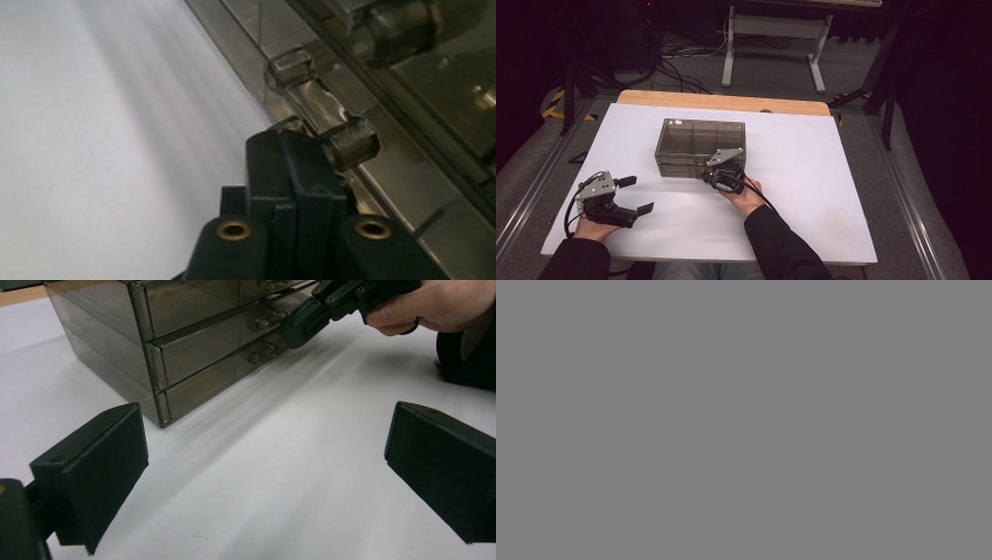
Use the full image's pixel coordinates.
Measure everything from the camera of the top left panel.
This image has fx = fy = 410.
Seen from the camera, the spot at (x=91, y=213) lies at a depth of 144mm.
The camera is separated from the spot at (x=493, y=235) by 68mm.
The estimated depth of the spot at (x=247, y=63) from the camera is 155mm.
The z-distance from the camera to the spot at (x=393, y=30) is 64mm.
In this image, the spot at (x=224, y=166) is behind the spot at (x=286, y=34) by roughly 49mm.
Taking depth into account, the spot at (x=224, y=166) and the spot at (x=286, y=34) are 64mm apart.
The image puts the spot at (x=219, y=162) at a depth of 153mm.
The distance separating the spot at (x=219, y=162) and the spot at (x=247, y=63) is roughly 39mm.
